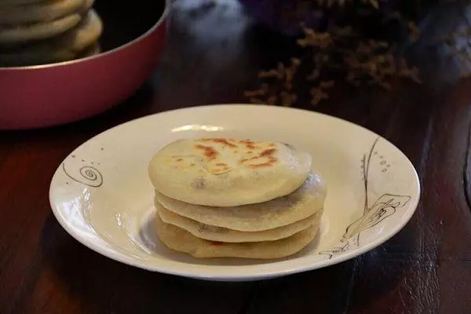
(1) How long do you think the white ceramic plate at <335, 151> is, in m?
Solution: It's 0.228 metres long.
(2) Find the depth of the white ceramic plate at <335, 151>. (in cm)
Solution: Close to 64.4 centimetres.
